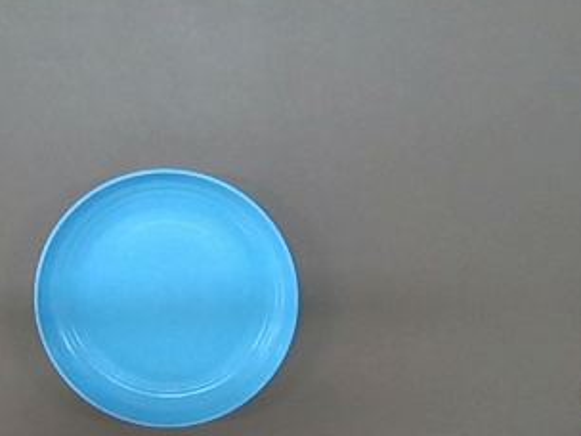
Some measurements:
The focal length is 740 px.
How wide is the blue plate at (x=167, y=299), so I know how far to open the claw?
Approximately 19.9 centimeters
